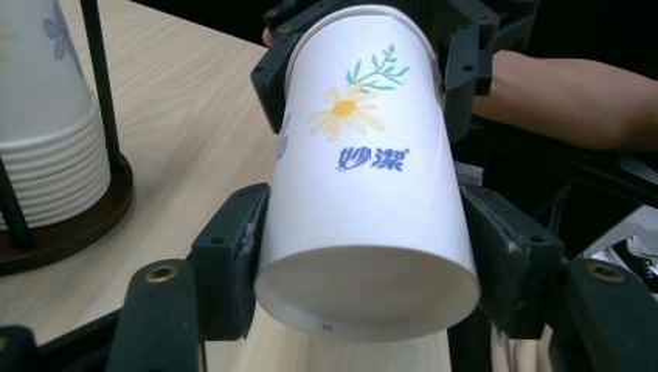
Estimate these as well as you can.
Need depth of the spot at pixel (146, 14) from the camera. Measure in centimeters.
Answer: It's roughly 44 cm from the lens.
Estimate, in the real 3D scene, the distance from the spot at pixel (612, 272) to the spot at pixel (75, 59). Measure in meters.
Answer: Around 0.21 m.
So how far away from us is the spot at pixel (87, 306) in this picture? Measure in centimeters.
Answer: The camera is 16 cm from the spot at pixel (87, 306).
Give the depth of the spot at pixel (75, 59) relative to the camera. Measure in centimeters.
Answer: Approximately 15 cm.
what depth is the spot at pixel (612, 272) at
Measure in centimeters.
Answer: I'd estimate 6 cm.
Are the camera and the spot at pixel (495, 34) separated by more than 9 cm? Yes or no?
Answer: Yes
